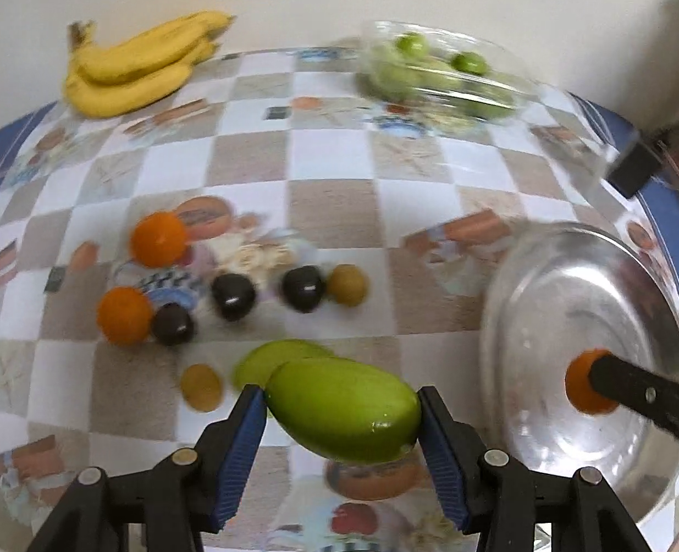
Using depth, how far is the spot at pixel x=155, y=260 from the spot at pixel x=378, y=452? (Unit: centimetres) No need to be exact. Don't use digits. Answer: Seventeen centimetres
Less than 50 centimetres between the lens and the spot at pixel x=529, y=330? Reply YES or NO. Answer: YES
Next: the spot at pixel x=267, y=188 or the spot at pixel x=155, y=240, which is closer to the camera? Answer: The spot at pixel x=155, y=240
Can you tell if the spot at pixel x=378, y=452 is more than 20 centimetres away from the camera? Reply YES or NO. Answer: NO
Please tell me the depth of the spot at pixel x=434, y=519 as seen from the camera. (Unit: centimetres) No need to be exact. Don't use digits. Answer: Fifteen centimetres
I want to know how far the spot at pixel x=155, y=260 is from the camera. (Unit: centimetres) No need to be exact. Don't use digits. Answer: Nineteen centimetres
